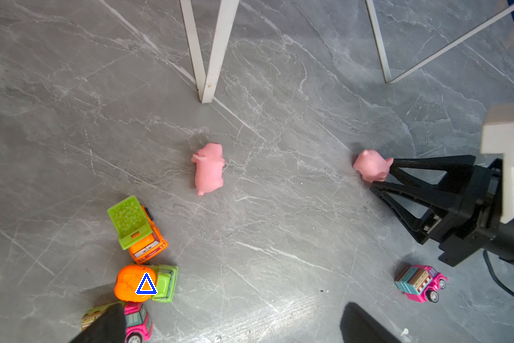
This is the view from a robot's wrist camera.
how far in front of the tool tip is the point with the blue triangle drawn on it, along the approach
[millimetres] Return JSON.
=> {"estimate_mm": 66}
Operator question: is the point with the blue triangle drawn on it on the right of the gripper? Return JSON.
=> {"estimate": false}
